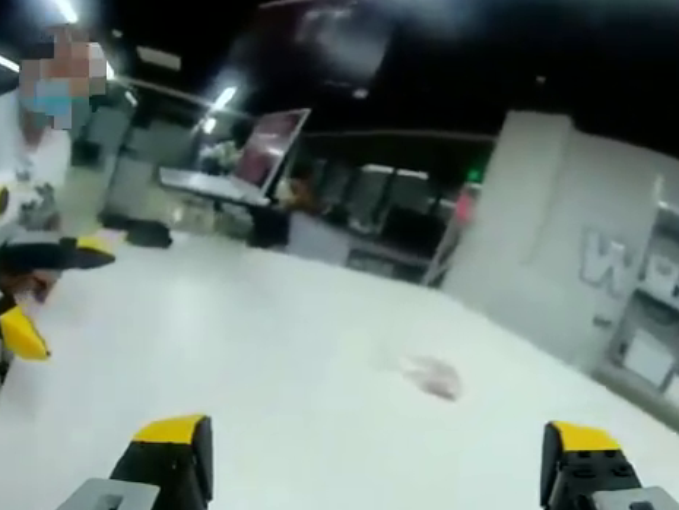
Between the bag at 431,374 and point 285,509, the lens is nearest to point 285,509.
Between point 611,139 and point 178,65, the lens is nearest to point 611,139.
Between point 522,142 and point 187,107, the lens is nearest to point 522,142.
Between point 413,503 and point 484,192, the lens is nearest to point 413,503.
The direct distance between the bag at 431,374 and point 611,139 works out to 3.06 metres.
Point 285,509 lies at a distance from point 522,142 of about 3.16 metres.
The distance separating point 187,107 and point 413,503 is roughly 4.38 metres.
